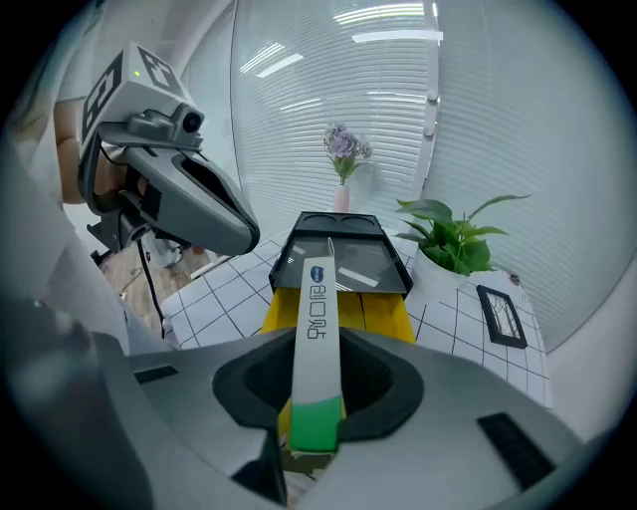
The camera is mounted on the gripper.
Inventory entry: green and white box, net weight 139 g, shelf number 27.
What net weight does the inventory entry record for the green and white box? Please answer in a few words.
139 g

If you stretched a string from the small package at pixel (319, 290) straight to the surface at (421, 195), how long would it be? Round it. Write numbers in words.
Fifty-one centimetres

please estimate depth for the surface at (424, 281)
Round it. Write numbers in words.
Twenty-three centimetres

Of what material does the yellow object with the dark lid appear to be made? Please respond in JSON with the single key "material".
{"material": "plastic"}

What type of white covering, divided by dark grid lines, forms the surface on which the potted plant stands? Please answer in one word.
Tile

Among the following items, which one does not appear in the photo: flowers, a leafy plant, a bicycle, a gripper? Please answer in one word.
Bicycle

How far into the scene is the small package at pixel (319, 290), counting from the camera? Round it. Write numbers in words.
Ten centimetres

